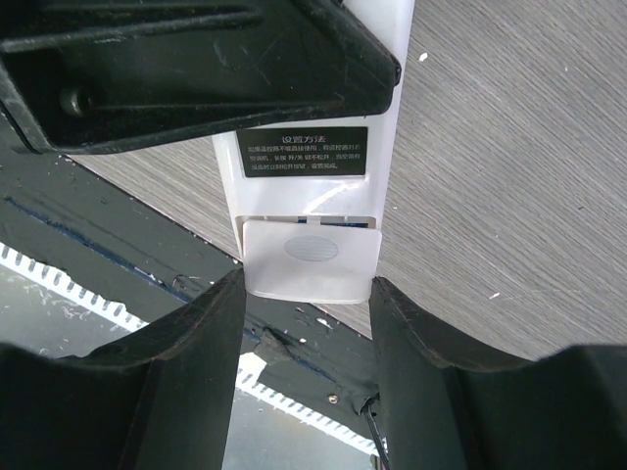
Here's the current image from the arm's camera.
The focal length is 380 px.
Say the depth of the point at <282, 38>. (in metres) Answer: roughly 0.080 metres
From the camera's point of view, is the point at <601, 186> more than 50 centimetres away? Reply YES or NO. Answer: NO
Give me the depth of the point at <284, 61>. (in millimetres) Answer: roughly 84 millimetres
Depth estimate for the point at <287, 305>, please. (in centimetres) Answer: roughly 31.6 centimetres
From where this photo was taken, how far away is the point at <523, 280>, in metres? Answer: roughly 0.289 metres
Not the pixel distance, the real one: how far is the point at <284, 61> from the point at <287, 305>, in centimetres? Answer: roughly 25.2 centimetres
